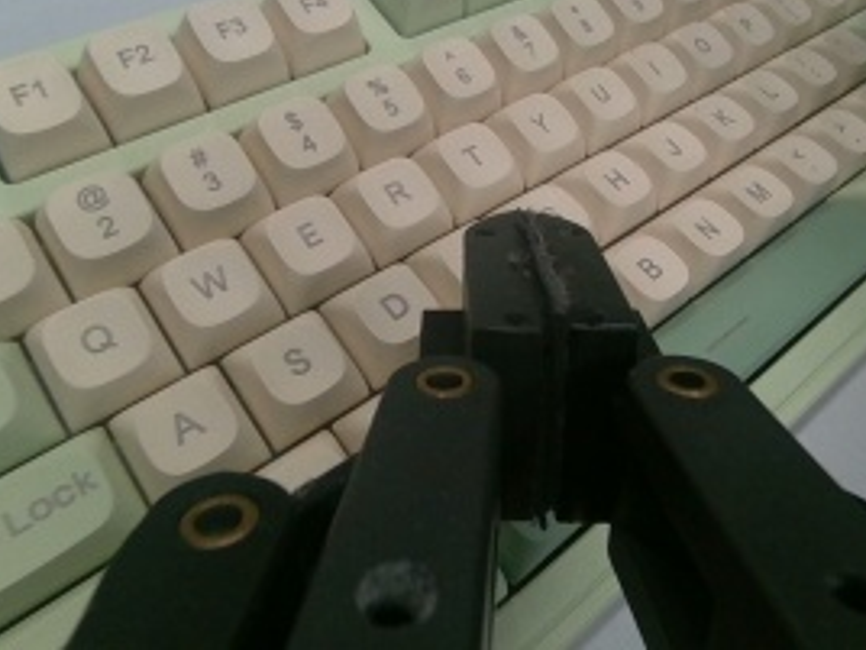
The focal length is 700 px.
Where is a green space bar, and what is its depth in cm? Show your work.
Position in the image: (748, 318)
Edges: (758, 254), (810, 321)
Size in pixels = sqrt((810 - 758)^2 + (321 - 254)^2) = 85 px
Real size ≈ 1.7 cm
Distance from the camera = focal length * real size / size in pixels = 700 * 1.7 / 85 = 14.0 cm
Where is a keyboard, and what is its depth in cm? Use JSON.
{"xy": [127, 224], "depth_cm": 11.3}
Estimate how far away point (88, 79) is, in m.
0.125
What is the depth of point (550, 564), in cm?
10.7
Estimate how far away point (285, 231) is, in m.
0.122
